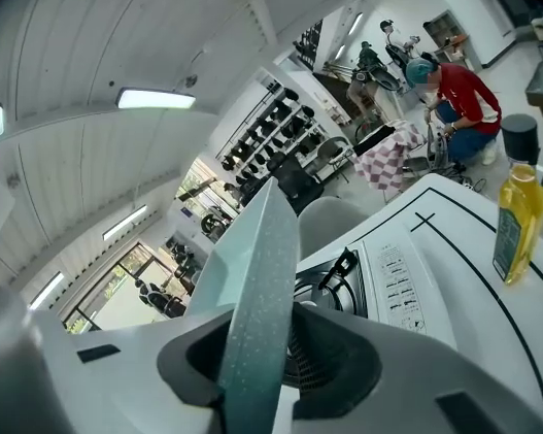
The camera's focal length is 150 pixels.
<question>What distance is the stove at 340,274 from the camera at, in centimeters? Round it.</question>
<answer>Close to 25 cm.</answer>
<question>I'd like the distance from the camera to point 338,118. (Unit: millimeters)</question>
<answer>That's 4578 mm.</answer>
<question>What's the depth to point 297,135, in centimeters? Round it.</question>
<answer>It's 279 cm away.</answer>
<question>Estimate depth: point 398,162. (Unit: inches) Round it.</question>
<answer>It's roughly 36 in from the lens.</answer>
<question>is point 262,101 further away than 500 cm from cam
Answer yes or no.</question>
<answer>yes</answer>
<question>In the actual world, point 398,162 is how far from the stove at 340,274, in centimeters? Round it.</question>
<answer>Roughly 112 cm.</answer>
